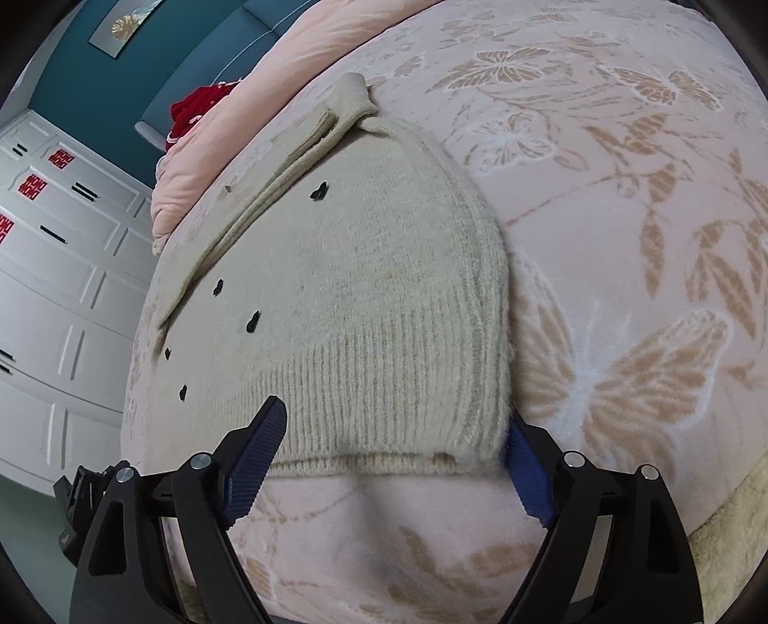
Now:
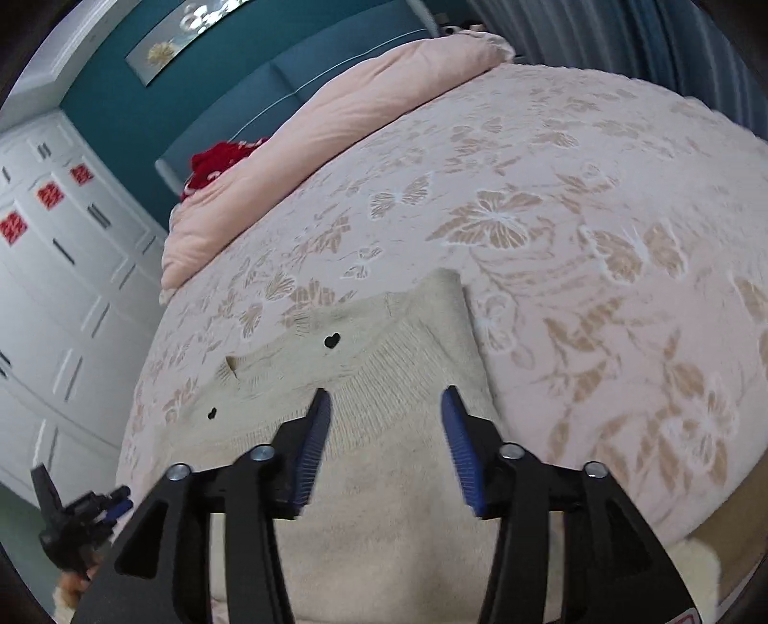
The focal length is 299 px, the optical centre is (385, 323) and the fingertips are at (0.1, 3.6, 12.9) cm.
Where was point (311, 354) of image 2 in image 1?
[295, 211]
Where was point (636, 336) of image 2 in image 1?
[696, 146]
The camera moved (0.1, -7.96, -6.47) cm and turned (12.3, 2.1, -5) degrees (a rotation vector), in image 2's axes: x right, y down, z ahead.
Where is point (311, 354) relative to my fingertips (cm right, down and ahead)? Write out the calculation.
In image 1: (295, 211)
Lens distortion: too large to triangulate
Depth ≈ 32.2 cm
Right of the camera ≈ -8.3 cm
Down from the camera ≈ 3.5 cm
From the fingertips = (right, down, depth) - fingertips = (-8.3, 3.5, 32.2) - (0.1, 3.6, 12.9) = (-8.4, -0.1, 19.3) cm
Would closing now pinch that exact spot? no
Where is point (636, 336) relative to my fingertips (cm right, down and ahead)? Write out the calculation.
In image 1: (696, 146)
Lens distortion: too large to triangulate
Depth ≈ 16.3 cm
Right of the camera ≈ 18.6 cm
Down from the camera ≈ 1.0 cm
From the fingertips = (right, down, depth) - fingertips = (18.6, 1.0, 16.3) - (0.1, 3.6, 12.9) = (18.5, -2.6, 3.4) cm
Would closing now pinch that exact spot? no
